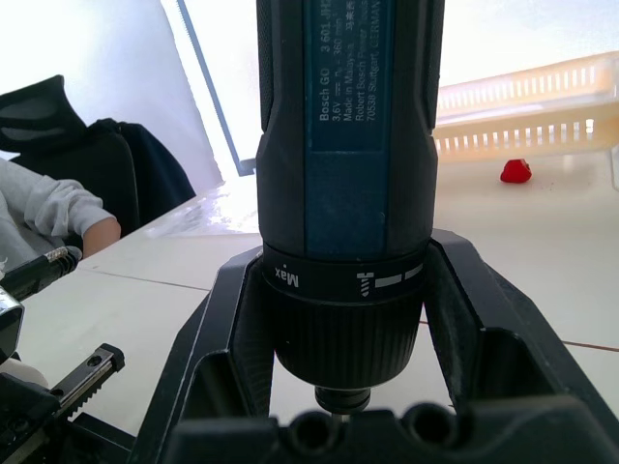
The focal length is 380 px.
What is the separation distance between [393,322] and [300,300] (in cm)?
1.9

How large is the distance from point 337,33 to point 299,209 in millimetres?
30

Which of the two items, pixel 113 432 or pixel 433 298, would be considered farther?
pixel 113 432

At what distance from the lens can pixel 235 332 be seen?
6.3 centimetres

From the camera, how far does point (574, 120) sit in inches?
13.59

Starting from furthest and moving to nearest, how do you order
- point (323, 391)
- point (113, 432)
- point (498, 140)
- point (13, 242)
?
point (13, 242) → point (498, 140) → point (113, 432) → point (323, 391)

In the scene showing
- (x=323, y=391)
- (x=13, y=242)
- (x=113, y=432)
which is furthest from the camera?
(x=13, y=242)

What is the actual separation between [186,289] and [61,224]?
594 mm

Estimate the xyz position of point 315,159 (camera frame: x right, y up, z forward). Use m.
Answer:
(0.001, 0.012, 0.065)

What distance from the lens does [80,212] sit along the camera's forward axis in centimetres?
82.5

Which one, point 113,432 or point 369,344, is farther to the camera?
point 113,432

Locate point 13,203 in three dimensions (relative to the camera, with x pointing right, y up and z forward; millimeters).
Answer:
(-638, 63, 801)

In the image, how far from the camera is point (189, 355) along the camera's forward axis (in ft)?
0.201

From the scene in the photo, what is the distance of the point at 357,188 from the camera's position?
6.5cm

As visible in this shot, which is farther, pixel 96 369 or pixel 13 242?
pixel 13 242

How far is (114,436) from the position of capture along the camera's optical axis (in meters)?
0.159

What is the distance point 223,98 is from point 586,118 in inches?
31.90

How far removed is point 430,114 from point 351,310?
39 millimetres

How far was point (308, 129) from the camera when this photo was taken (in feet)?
0.211

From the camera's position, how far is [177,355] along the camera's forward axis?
0.062m

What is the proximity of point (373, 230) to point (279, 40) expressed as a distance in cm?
3.7

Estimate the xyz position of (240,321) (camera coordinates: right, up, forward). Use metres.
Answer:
(-0.012, -0.015, 0.065)

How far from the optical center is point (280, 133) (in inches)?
2.62
